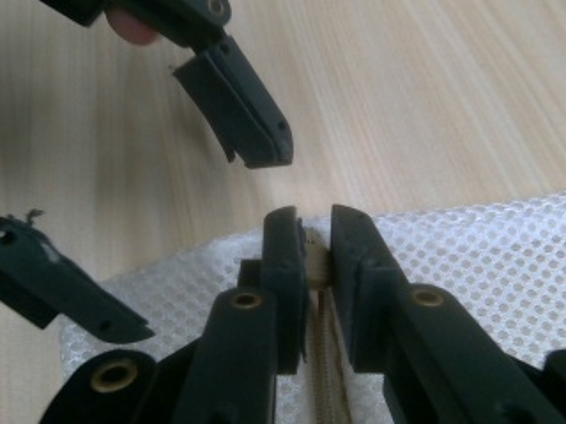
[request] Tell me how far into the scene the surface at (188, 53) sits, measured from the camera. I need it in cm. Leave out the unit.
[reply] 16.6
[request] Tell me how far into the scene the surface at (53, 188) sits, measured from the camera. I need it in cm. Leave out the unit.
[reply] 14.7
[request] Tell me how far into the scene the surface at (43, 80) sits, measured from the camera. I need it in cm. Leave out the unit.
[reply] 16.6
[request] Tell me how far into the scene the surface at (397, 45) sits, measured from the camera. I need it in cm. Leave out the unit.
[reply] 16.3
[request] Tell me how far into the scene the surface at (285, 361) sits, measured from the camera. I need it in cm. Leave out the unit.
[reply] 7.2
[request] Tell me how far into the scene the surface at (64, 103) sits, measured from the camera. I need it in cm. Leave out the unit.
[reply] 16.1
